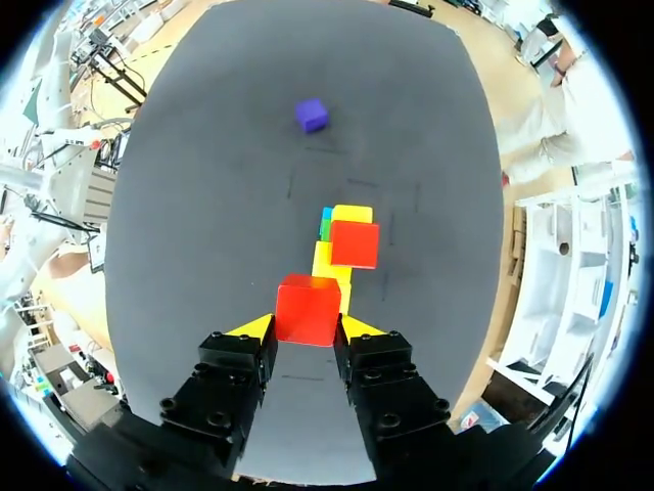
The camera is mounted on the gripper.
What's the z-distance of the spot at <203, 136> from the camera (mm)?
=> 259 millimeters.
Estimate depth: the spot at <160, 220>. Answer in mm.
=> 256 millimeters.
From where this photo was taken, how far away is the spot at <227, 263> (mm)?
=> 254 millimeters.
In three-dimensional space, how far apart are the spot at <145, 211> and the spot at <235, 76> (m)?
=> 0.257 meters.
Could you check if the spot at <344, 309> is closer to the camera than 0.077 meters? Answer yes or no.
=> No.
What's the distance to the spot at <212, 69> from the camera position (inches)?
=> 10.3 inches.
